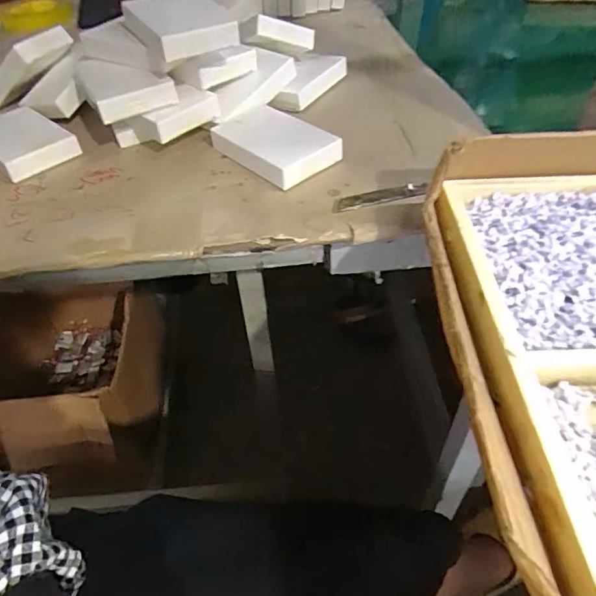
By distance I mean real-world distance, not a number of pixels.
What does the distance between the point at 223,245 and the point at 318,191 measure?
101 millimetres

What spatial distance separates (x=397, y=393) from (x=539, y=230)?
861 mm

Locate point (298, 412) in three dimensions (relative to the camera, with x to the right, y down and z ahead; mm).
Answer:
(2, 277, 1150)

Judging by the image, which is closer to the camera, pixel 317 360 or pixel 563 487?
pixel 563 487

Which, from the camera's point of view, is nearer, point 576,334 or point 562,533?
point 562,533

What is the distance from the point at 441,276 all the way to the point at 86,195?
326mm

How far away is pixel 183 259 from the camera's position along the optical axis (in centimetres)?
37.0

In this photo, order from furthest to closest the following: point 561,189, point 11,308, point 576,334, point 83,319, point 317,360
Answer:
point 317,360 → point 83,319 → point 11,308 → point 561,189 → point 576,334

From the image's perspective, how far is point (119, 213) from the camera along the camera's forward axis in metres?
0.40

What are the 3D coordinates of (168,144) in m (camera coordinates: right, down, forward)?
(-0.128, -0.152, 0.471)

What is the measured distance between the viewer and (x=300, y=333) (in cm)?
129.2

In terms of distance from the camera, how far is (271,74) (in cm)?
48.7

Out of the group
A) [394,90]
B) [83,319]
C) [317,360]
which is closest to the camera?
[394,90]

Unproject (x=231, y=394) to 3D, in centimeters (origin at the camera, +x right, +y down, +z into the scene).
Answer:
(-16.3, 23.6, 116.4)

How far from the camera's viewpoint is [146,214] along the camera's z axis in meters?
0.40

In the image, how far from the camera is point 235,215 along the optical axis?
397 millimetres

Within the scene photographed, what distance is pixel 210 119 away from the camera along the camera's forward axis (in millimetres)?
472

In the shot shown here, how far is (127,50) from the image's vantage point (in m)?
0.47

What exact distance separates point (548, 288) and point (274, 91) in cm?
33.5

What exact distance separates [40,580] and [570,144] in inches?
16.98

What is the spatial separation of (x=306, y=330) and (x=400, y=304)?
0.26 metres

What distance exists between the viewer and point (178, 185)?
43.8 cm

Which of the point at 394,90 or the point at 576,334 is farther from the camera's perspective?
the point at 394,90
